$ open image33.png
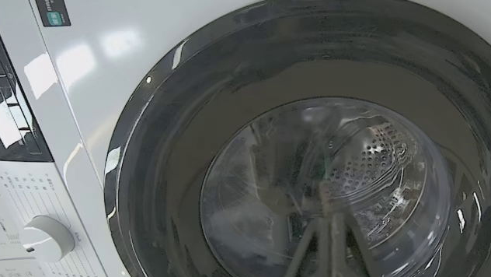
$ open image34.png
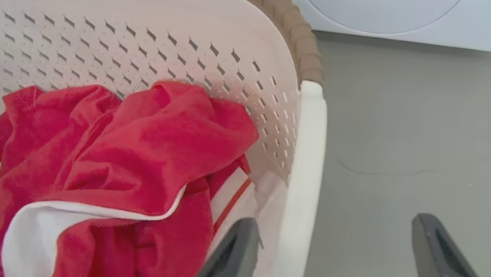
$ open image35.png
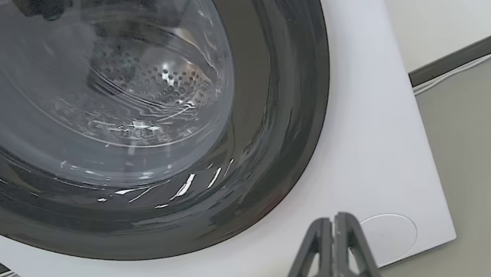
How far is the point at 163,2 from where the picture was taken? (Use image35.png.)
46.4 cm
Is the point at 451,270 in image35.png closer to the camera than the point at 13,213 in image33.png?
yes
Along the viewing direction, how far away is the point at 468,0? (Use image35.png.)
78.8 cm
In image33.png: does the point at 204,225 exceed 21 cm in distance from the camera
yes
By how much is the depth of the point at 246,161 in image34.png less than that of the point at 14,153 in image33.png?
29.9 cm
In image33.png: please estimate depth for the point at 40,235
56.4 cm
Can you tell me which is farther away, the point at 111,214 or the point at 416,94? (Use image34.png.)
the point at 416,94
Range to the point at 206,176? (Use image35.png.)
50.1 cm
